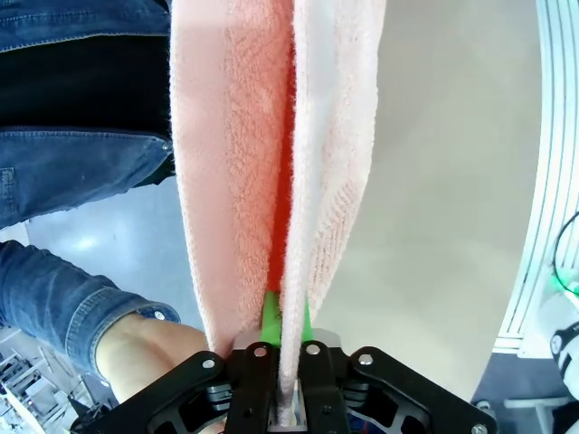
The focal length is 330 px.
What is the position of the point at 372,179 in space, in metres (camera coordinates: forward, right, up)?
(0.489, 0.128, 0.066)

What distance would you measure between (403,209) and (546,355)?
581mm

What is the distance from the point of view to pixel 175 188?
168.9cm

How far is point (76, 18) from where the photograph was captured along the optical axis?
0.953 feet

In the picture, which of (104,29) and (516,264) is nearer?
(104,29)

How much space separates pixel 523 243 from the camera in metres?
0.433

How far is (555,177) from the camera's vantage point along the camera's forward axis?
1.627ft

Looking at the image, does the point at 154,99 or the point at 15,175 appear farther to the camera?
the point at 154,99

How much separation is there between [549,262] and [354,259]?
452mm

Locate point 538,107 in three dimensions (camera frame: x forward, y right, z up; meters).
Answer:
(0.367, 0.373, 0.172)

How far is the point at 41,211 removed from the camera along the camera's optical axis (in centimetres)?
34.5

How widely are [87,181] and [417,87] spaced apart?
0.488m

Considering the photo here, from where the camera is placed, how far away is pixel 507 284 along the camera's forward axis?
46.0 centimetres

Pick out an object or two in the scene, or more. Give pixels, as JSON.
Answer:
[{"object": "towel", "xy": [245, 162]}]

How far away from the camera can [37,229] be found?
2.420m

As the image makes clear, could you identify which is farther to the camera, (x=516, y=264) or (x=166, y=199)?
(x=166, y=199)

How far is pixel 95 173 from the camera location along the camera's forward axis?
0.398 meters
